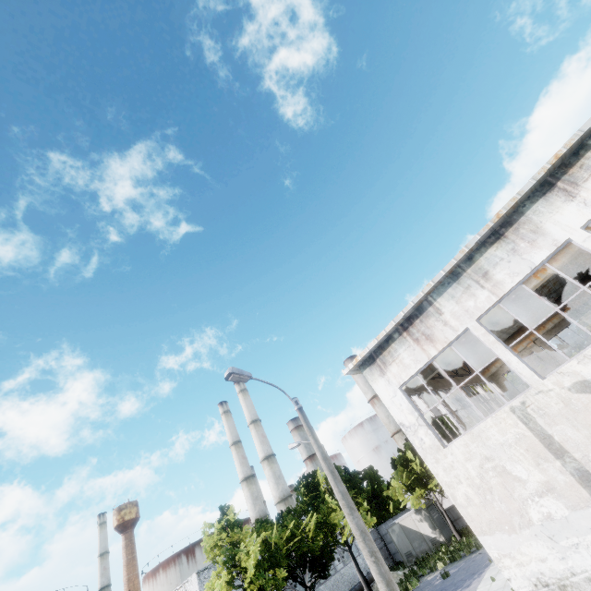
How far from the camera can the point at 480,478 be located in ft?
32.8

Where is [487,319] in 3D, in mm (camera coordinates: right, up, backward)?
(8475, -1042, -13070)

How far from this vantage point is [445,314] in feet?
38.0

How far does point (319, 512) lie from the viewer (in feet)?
77.4

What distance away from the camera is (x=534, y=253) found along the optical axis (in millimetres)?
9883

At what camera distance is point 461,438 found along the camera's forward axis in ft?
34.7

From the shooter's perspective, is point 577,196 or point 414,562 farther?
point 414,562

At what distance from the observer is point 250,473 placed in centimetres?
5066

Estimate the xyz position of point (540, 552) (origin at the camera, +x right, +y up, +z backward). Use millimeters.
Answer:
(7201, -7554, -8680)

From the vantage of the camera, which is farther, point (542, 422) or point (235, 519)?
point (235, 519)

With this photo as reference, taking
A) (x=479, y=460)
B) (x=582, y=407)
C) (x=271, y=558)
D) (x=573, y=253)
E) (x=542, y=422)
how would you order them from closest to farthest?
(x=582, y=407) < (x=542, y=422) < (x=479, y=460) < (x=573, y=253) < (x=271, y=558)

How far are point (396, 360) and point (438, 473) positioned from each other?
4276 mm

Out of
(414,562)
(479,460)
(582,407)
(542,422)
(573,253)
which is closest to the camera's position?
(582,407)

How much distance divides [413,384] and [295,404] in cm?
743

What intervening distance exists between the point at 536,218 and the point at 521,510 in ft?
30.7

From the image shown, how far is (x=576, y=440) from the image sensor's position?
27.9 ft

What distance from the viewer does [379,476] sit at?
135 ft

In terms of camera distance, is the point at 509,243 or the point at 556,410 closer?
the point at 556,410

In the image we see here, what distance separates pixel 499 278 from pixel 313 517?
69.7 ft

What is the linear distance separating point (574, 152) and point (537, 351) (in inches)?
660

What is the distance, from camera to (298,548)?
20000mm

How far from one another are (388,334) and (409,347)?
1040mm

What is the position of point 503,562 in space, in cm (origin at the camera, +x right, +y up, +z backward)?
(651, -835, -923)
